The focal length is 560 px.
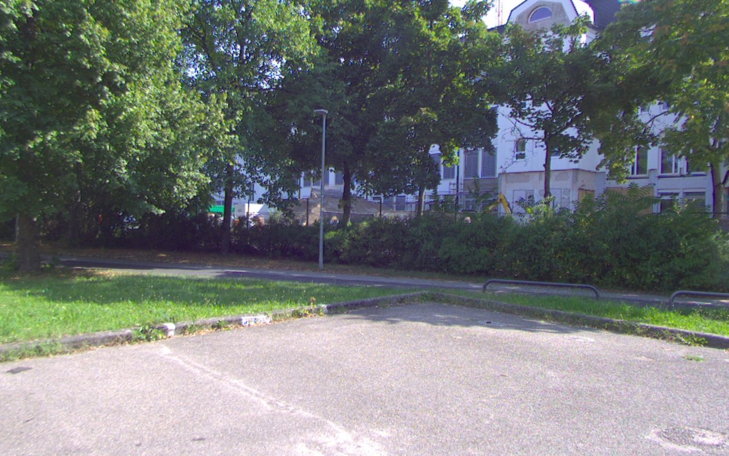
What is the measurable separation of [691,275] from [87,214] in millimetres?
22261

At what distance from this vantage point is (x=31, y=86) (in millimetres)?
10080

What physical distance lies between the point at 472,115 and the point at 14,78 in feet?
38.7

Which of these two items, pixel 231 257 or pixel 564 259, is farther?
pixel 231 257

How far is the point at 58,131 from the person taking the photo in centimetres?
1000

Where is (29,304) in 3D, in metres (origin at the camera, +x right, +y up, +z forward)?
(-4.58, -1.01, 7.25)

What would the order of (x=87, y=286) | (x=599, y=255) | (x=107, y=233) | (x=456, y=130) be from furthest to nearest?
(x=107, y=233) > (x=456, y=130) > (x=599, y=255) > (x=87, y=286)

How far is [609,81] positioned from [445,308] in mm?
8542

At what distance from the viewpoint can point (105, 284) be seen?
33.3 ft

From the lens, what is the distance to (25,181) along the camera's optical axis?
406 inches

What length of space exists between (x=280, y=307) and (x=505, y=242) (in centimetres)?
893

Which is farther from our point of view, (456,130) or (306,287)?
(456,130)

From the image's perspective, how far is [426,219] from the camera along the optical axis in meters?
16.7

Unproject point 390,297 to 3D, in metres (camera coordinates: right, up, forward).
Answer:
(0.43, -1.15, 9.71)

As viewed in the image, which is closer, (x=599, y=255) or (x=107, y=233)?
(x=599, y=255)

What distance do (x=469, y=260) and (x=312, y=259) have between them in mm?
5365

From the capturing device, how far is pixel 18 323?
608 cm

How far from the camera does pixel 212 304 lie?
26.8 feet

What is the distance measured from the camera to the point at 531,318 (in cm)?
856

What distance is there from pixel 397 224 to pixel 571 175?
32.7 metres

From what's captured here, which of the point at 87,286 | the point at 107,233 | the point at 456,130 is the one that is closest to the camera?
the point at 87,286

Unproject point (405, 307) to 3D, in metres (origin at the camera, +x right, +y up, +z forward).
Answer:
(0.66, -1.25, 9.23)

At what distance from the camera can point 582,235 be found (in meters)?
14.6
